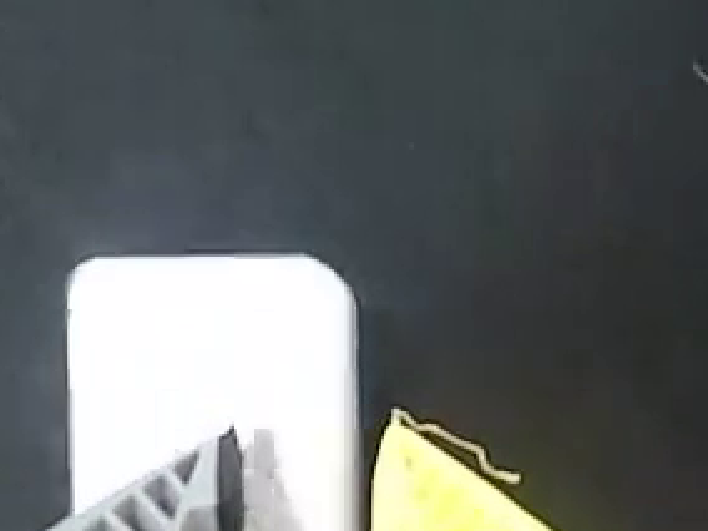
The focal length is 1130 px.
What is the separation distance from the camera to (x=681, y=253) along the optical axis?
0.142 m

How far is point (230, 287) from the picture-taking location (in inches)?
4.74

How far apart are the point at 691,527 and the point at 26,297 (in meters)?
0.086

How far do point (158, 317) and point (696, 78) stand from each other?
0.239ft

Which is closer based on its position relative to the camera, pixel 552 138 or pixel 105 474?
pixel 105 474

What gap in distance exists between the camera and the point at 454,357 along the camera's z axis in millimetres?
140

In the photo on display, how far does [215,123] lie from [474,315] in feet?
0.131

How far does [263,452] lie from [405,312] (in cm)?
3.3

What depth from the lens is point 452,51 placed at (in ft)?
0.467

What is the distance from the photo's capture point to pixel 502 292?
0.141 metres

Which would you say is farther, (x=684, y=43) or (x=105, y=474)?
(x=684, y=43)

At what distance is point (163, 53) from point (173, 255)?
0.025m

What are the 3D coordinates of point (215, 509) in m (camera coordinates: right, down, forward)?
(-0.014, 0.024, 0.110)

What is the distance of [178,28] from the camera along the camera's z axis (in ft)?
0.463

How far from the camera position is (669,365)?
14.1 centimetres

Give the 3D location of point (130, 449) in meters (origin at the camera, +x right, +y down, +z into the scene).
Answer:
(-0.024, 0.020, 0.118)

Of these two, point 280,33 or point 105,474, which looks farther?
point 280,33

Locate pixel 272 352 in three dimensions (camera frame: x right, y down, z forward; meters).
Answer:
(-0.009, 0.009, 0.119)

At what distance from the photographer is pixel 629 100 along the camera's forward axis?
0.143 meters

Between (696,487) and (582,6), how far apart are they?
61 millimetres

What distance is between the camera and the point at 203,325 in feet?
0.396
